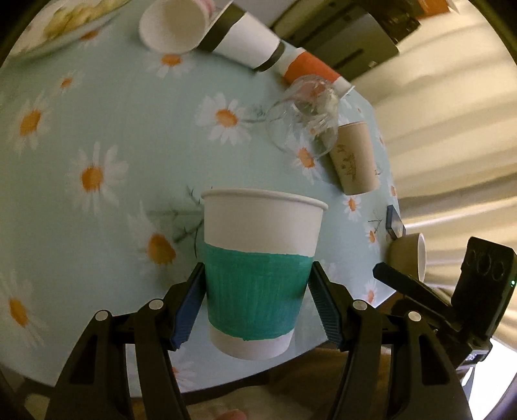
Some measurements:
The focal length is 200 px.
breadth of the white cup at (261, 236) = 5.4cm
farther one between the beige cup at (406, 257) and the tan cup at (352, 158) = The beige cup
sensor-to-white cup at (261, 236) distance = 8.6cm
